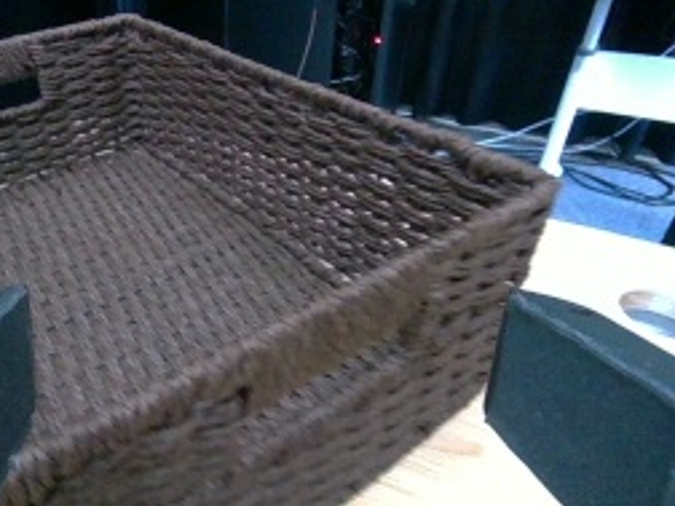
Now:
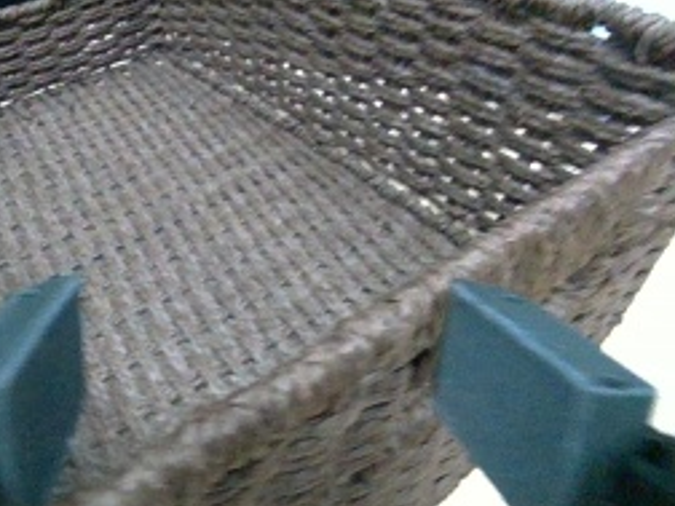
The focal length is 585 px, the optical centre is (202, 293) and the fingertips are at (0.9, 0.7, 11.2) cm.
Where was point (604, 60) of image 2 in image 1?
[451, 176]
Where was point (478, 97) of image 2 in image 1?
[374, 197]
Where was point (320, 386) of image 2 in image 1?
[154, 406]
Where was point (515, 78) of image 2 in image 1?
[397, 185]
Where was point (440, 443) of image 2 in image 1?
[303, 467]
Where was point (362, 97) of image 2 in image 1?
[295, 191]
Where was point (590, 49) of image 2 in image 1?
[442, 167]
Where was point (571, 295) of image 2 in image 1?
[403, 356]
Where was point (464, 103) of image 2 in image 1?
[366, 200]
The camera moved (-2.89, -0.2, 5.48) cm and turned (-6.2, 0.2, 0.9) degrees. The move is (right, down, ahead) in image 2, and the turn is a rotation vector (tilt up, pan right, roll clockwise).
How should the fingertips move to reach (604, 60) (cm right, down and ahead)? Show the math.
Same point in image 1: (451, 176)
Lens distortion: small
Without the rotation = (451, 176) rotated by (6.2, -0.2, -0.9) degrees = (453, 105)
Parallax in x = 453 - 604 = -151 px
Pixels from centre = 453 - 202 = 251 px
Depth = (focal length · move right - pixels from centre · move ahead) / parallax = (585 · (-2.89) - 251 · 5.48) / (-151) = (-1690.65 - 1375.48) / (-151) = -3066.13 / (-151) = 20.3 cm
Right of the camera ≈ 14.1 cm
Down from the camera ≈ -8.2 cm
From the fingertips = (right, down, depth) - fingertips = (14.1, -8.2, 20.3) - (0.9, 0.7, 11.2) = (13.2, -8.9, 9.1) cm
Would the fingertips close on that exact spot? no
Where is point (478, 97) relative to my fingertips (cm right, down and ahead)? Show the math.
Same point in image 1: (374, 197)
Lens distortion: small
Without the rotation = (374, 197) rotated by (6.2, -0.2, -0.9) degrees = (374, 128)
Parallax in x = 374 - 478 = -104 px
Pixels from centre = 374 - 202 = 172 px
Depth = (focal length · move right - pixels from centre · move ahead) / parallax = (585 · (-2.89) - 172 · 5.48) / (-104) = (-1690.65 - 942.56) / (-104) = -2633.21 / (-104) = 25.3 cm
Right of the camera = (x - centre x) · depth / focal length = (478 - 202) · 25.3 / 585 = 11.9 cm
Down from the camera = (y - centre y) · depth / focal length = (97 - 293) · 25.3 / 585 = -8.5 cm
From the fingertips = (right, down, depth) - fingertips = (11.9, -8.5, 25.3) - (0.9, 0.7, 11.2) = (11.0, -9.2, 14.1) cm
Would the fingertips close on that exact spot? no
